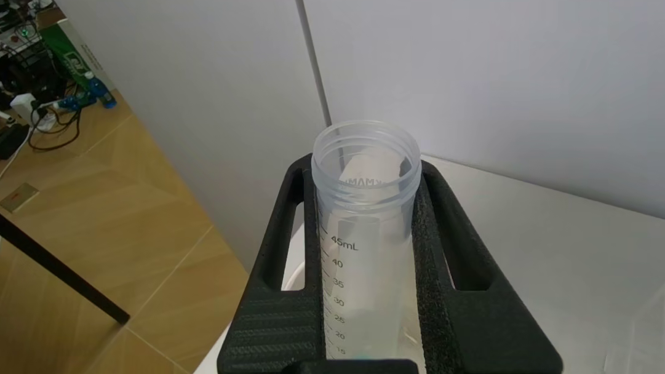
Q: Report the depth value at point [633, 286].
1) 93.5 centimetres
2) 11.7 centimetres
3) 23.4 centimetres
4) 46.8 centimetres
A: 3
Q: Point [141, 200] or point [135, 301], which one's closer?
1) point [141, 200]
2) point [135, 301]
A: 2
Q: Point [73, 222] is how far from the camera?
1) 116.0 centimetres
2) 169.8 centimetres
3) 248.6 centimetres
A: 2
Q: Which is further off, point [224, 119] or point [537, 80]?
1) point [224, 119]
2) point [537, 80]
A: 1
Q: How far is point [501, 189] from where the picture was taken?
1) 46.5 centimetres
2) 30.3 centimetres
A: 2
